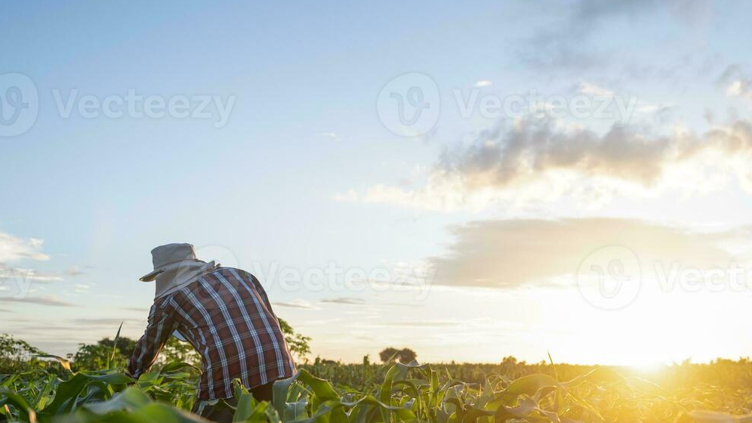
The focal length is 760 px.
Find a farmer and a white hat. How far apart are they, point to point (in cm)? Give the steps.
Farmer: at (215, 328), depth ≈ 317.6 cm
White hat: at (176, 267), depth ≈ 330.2 cm
Gap in the image plane ≈ 33.7 cm
Depth gap = 330.2 - 317.6 = 12.6 cm
Total distance = √(gap in the image plane² + depth gap²) = √(33.7² + 12.6²) = 36.0 cm
